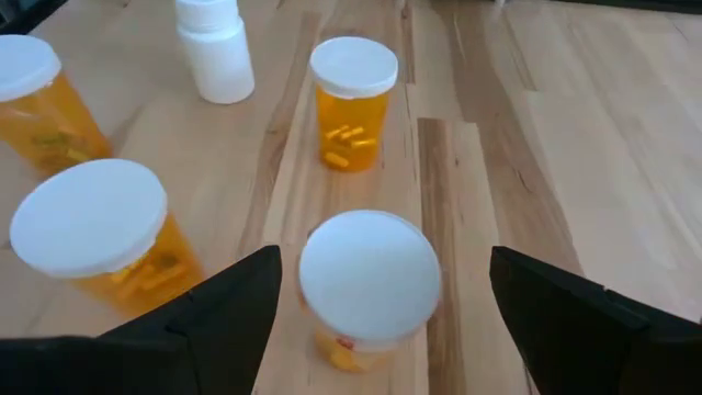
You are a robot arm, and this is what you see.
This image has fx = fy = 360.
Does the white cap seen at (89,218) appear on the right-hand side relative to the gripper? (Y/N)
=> N
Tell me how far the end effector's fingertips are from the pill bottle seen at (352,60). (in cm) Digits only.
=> 11.6
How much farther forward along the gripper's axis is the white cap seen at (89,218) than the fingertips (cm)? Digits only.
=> 1.2
